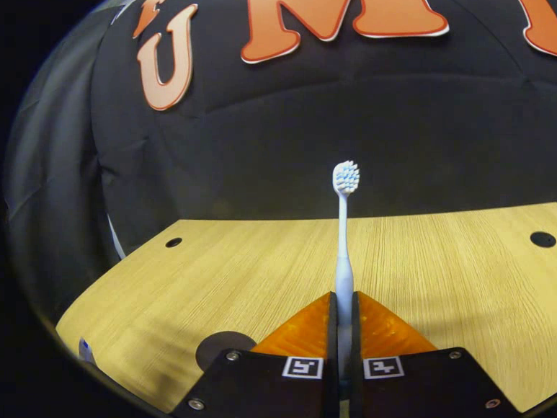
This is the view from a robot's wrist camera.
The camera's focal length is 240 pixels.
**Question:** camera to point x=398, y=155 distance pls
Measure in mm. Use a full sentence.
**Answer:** Point x=398, y=155 lies at roughly 327 millimeters from the camera.

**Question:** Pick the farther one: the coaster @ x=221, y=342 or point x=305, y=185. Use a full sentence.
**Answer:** Comparing the coaster @ x=221, y=342 with point x=305, y=185, the object at greater depth is point x=305, y=185.

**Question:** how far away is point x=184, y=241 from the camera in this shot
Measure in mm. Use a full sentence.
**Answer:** Point x=184, y=241 is at a depth of 587 millimeters.

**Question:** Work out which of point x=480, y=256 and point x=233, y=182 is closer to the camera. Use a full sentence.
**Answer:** Comparing point x=480, y=256 and point x=233, y=182, the smaller distance from the camera belongs to point x=480, y=256.

